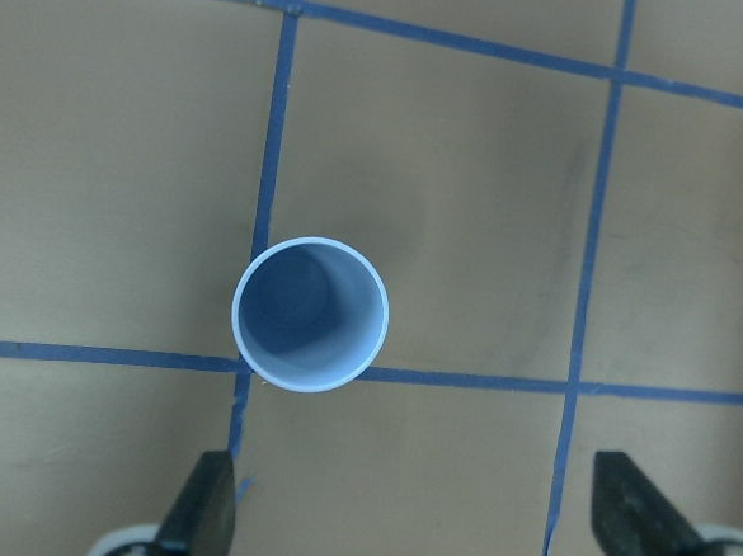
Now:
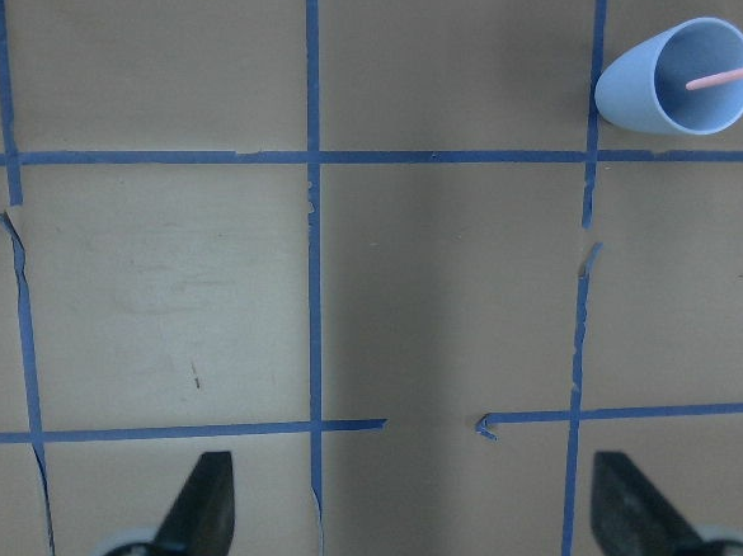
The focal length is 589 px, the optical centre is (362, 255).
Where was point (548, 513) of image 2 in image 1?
out of view
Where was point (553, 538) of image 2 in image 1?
out of view
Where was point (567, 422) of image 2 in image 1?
out of view
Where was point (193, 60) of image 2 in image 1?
out of view
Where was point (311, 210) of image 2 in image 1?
out of view
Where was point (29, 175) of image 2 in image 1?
out of view
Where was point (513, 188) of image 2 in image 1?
[132, 399]
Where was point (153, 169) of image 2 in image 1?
out of view
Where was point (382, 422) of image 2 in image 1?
out of view
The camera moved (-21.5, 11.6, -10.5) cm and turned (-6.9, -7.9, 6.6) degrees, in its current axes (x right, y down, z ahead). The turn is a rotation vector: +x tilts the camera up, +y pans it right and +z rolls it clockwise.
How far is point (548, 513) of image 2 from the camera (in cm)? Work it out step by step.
In image 1: out of view, so can't triangulate
Depth ≈ 56.2 cm
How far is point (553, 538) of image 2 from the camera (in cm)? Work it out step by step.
In image 1: out of view, so can't triangulate
Depth ≈ 56.7 cm
